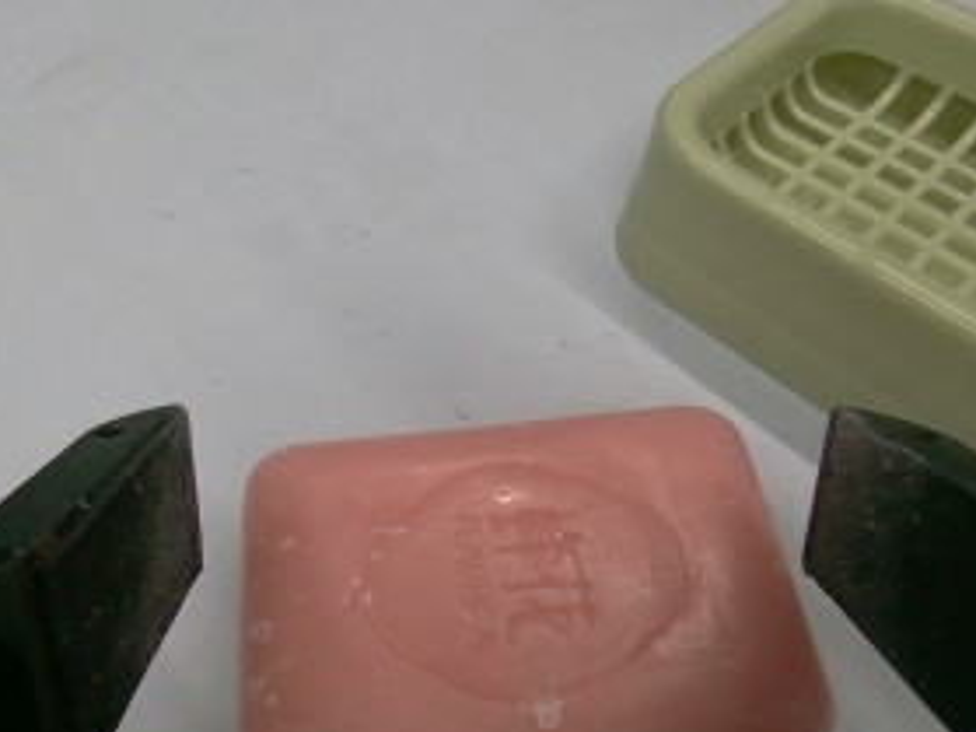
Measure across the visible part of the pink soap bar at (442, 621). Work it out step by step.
Real span ≈ 7.4 cm
Edge pixels: (244, 646), (789, 579)
Span in pixels = √((789 − 244)² + (646 − 579)²) = 549 px
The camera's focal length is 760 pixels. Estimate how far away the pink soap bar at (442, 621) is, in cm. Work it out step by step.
Distance from the camera = focal length × real span ÷ span in pixels = 760 × 7.4 ÷ 549 = 10.2 cm
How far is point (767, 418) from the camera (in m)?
0.15
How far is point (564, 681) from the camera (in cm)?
9.7
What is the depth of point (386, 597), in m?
0.10
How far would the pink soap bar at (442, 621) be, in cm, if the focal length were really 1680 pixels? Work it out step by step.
Distance from the camera = focal length × real span ÷ span in pixels = 1680 × 7.4 ÷ 549 = 22.6 cm
